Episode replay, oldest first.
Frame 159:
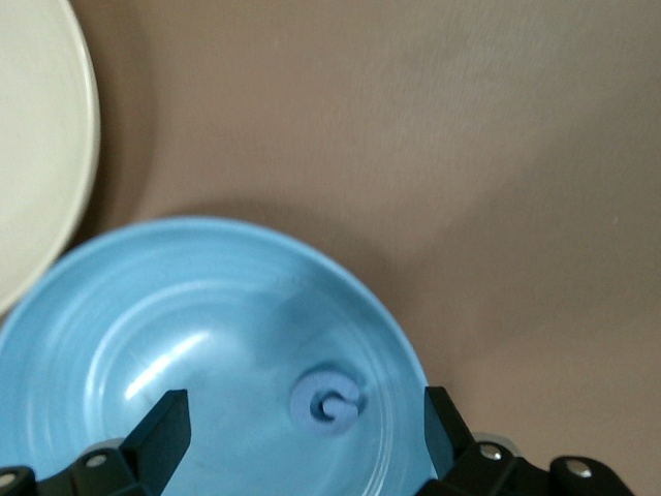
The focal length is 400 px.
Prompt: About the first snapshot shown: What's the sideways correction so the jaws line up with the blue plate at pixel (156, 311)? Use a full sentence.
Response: Measured sideways from the fingers, the position of the blue plate at pixel (156, 311) is 7.2 cm left.

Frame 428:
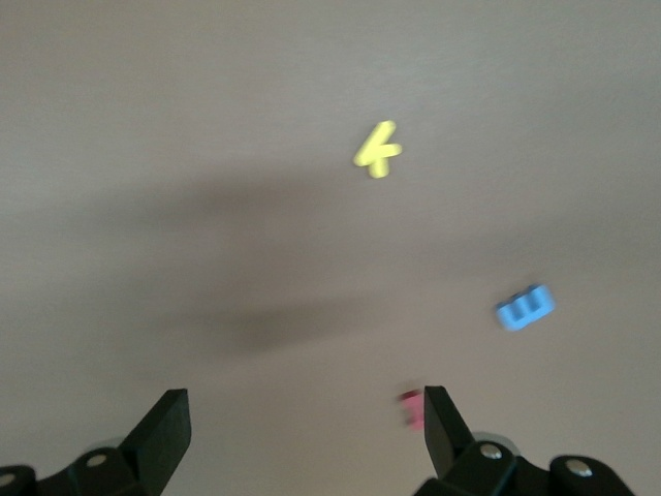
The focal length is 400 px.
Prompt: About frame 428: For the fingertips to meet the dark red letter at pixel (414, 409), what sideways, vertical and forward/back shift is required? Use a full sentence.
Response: The end effector reaches the dark red letter at pixel (414, 409) with its fingertips after moving 7.8 cm right, 8.4 cm down and 14.5 cm forward.

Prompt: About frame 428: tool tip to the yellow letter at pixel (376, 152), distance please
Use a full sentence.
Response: The distance from the fingertips to the yellow letter at pixel (376, 152) is 16.5 cm.

